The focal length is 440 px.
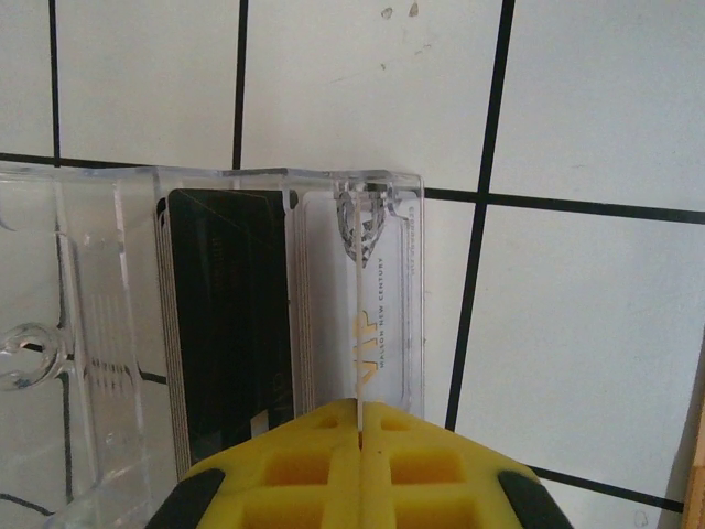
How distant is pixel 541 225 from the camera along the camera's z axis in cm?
15.0

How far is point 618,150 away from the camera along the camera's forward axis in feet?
0.46

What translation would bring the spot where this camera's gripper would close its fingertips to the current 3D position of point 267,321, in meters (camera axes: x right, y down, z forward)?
(-0.026, -0.018, 0.033)

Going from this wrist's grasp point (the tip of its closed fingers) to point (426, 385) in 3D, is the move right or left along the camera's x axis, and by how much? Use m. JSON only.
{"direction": "right", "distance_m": 0.029}

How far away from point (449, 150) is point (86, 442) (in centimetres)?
23.6

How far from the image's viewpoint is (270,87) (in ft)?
0.56

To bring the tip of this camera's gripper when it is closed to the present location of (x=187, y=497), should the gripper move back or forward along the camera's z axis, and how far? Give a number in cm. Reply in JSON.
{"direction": "back", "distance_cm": 3.5}

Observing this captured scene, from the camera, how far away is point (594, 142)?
14.2cm

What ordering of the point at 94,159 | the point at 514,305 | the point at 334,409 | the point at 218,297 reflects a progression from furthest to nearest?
the point at 94,159, the point at 514,305, the point at 218,297, the point at 334,409

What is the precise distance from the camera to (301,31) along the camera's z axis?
16.5 centimetres

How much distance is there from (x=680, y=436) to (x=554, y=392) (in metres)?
0.04

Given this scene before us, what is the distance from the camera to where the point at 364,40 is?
0.16 m

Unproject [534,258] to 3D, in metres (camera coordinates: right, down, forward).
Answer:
(0.065, -0.003, 0.152)

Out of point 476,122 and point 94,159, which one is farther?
point 94,159

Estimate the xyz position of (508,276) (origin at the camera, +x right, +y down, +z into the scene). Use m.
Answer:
(0.057, 0.003, 0.156)

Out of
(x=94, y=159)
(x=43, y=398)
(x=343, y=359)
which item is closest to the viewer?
(x=343, y=359)

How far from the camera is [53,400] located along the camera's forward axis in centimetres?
23.4

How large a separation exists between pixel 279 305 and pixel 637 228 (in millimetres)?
118

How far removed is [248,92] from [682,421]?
199mm

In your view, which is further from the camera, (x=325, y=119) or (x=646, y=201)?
(x=325, y=119)

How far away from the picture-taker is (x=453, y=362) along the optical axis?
0.546ft

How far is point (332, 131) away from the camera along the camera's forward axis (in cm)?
16.7

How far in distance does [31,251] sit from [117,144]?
8.0 centimetres

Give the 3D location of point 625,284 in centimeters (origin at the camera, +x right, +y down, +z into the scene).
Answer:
(9.2, 0.6, 14.5)

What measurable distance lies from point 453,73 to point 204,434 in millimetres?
139

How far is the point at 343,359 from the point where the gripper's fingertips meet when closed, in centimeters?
4.2

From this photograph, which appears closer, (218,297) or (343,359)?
(218,297)
